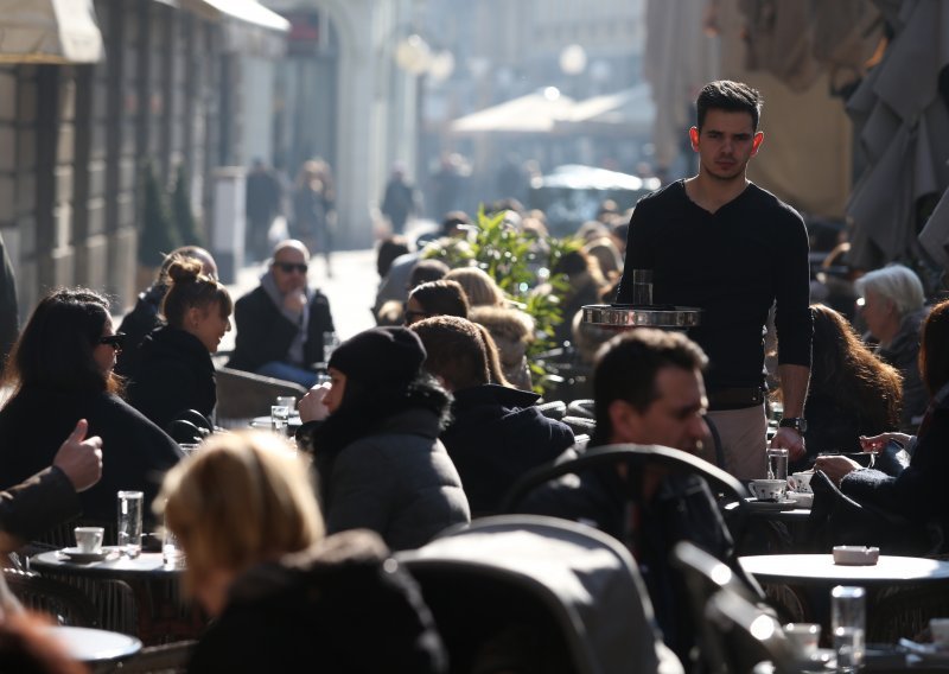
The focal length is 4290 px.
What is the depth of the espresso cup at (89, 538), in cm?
1203.9
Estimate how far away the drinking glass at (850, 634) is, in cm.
933.6
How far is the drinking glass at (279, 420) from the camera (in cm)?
1785.9
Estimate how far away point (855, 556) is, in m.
11.445
